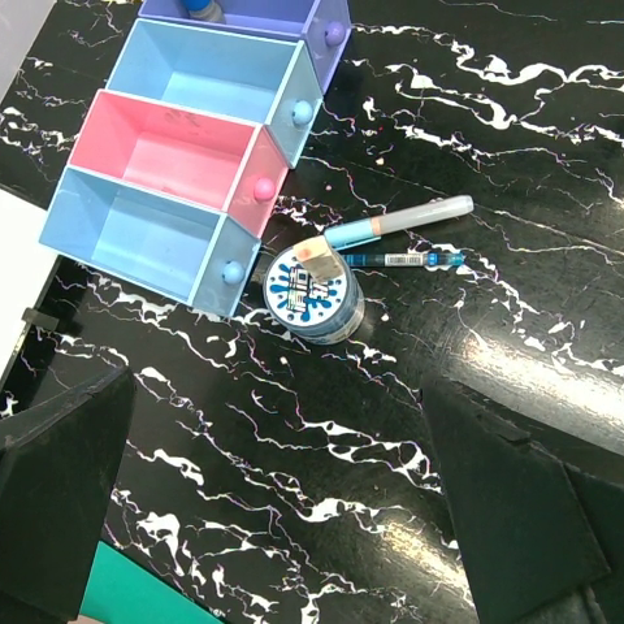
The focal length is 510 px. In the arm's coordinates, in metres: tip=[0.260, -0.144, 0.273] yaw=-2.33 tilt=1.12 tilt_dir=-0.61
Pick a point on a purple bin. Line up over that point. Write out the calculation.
Purple bin: pixel (321, 22)
Going straight down, the gripper lands at: (377, 418)
Error right in the picture ≈ -0.027 m
Error up in the picture ≈ 0.313 m
Picture right, in the arm's axes = (cos(yaw), sin(yaw)) = (cos(-2.33), sin(-2.33)) = (-0.688, -0.725)
Picture up, in the arm's axes = (-sin(yaw), cos(yaw)) = (0.725, -0.688)
Move = error right × picture right + error up × picture up = -0.027 × (-0.688, -0.725) + 0.313 × (0.725, -0.688) = (0.246, -0.196) m
New position = tip + move = (0.260, -0.144) + (0.246, -0.196) = (0.506, -0.340) m
Length of the move = √(0.246² + (-0.196)²) = 0.315 m
Lined up before the move (within 0.02 m)? 0.315 ≥ 0.02, so no
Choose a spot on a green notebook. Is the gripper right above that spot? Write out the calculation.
Green notebook: pixel (124, 594)
Going straight down, the gripper lands at: (377, 418)
Error right in the picture ≈ -0.212 m
Error up in the picture ≈ -0.145 m
Picture right, in the arm's axes = (cos(yaw), sin(yaw)) = (cos(-2.33), sin(-2.33)) = (-0.688, -0.725)
Picture up, in the arm's axes = (-sin(yaw), cos(yaw)) = (0.725, -0.688)
Move = error right × picture right + error up × picture up = -0.212 × (-0.688, -0.725) + (-0.145) × (0.725, -0.688) = (0.041, 0.253) m
New position = tip + move = (0.260, -0.144) + (0.041, 0.253) = (0.301, 0.109) m
Length of the move = √(0.041² + 0.253²) = 0.256 m
Lined up (within 0.02 m)? 0.256 ≥ 0.02, so no
